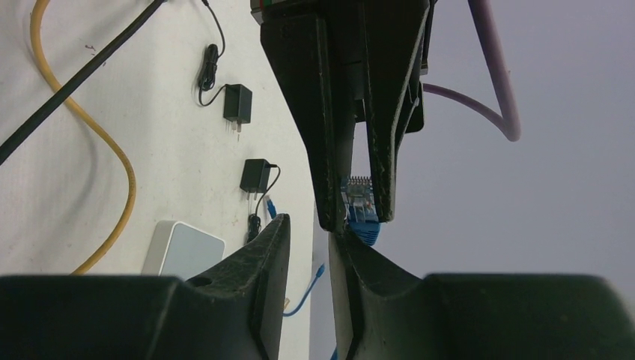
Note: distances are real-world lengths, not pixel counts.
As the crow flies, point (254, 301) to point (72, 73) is 29.7 centimetres.
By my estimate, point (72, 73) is 26.4 centimetres from the camera.
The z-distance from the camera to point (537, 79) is 71.1 centimetres.
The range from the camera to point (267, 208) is 57.3 centimetres.
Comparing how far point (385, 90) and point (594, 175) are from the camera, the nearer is point (385, 90).
